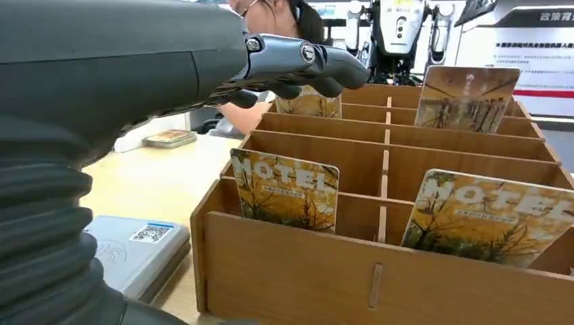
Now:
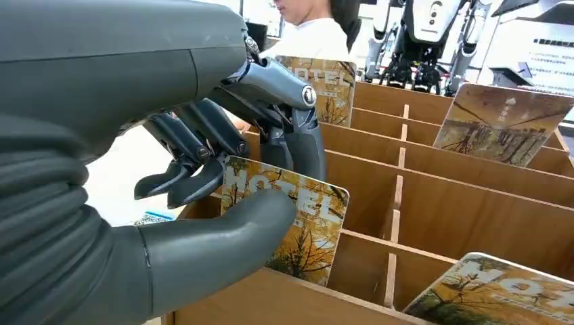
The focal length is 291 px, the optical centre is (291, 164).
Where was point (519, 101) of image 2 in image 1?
[477, 76]
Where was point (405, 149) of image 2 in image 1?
[390, 130]
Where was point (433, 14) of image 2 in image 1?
[400, 28]
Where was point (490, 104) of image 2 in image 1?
[454, 81]
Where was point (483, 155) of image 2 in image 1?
[457, 127]
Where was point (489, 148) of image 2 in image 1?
[461, 121]
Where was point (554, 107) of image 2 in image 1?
[505, 78]
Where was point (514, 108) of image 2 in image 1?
[474, 82]
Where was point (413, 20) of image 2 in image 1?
[382, 36]
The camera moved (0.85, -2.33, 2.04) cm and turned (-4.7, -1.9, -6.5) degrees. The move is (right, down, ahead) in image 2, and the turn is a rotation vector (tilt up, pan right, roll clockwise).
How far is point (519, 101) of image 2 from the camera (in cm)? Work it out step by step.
In image 1: (477, 76)
Lens distortion: small
With the camera's turn undone = (477, 76) rotated by (4.7, 1.9, 6.5) degrees = (507, 70)
Parallax in y = 70 - 101 = -31 px
Pixels from centre = 70 - 164 = -94 px
Depth = (focal length × move down - pixels from centre × move ahead) / parallax = (291 × (-2.33) - (-94) × 2.04) / (-31) = (-678.03 - (-191.76)) / (-31) = -486.27 / (-31) = 15.7 cm
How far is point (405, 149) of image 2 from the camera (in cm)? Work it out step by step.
In image 1: (390, 130)
Lens distortion: small
With the camera's turn undone = (390, 130) rotated by (4.7, 1.9, 6.5) degrees = (407, 117)
Parallax in y = 117 - 149 = -32 px
Pixels from centre = 117 - 164 = -47 px
Depth = (focal length × move down - pixels from centre × move ahead) / parallax = (291 × (-2.33) - (-47) × 2.04) / (-32) = (-678.03 - (-95.88)) / (-32) = -582.15 / (-32) = 18.2 cm
